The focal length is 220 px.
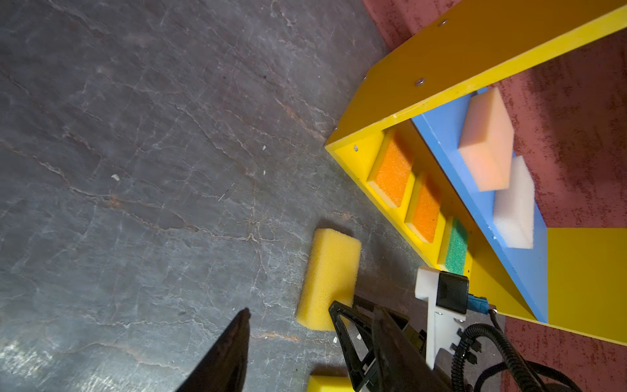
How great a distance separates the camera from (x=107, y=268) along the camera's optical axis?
0.18m

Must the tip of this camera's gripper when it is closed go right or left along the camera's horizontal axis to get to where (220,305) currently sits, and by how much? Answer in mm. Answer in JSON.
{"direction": "left", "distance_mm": 92}

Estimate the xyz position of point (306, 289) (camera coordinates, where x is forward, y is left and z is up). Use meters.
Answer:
(0.274, 0.005, -0.110)

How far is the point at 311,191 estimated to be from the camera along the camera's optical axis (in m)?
0.31

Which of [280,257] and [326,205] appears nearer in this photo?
[280,257]

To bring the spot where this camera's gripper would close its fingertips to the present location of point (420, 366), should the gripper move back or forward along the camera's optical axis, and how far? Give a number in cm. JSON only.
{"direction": "back", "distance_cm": 3.1}

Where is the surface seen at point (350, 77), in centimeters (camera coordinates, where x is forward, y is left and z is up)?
(38.2, -6.8, 19.0)

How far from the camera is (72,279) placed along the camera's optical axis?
16.8 cm

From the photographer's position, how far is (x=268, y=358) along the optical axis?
0.25 meters

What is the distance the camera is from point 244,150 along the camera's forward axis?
258mm

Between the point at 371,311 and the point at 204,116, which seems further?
the point at 371,311

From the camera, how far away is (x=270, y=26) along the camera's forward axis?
0.30m

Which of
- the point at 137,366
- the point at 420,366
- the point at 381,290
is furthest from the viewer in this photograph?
the point at 381,290

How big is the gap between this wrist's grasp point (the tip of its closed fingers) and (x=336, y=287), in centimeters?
20.0

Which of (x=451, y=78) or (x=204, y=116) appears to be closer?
(x=451, y=78)

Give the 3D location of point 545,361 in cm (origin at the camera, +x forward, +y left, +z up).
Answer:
(62.3, -66.3, -44.2)

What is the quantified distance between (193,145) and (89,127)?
0.252 ft

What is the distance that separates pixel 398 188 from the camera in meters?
0.38

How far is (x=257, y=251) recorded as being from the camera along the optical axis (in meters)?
0.25

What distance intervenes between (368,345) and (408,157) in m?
0.29

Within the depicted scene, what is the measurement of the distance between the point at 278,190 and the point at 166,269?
0.14 meters

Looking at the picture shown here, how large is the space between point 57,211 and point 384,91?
34.3cm

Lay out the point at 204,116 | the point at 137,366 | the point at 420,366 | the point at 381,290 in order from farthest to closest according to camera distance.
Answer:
the point at 381,290
the point at 204,116
the point at 137,366
the point at 420,366

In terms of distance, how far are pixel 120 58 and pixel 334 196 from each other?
27.3 centimetres

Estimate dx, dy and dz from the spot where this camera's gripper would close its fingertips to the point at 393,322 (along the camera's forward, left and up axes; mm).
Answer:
(-13, -31, 7)

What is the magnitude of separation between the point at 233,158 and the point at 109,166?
105 millimetres

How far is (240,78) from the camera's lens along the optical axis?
265mm
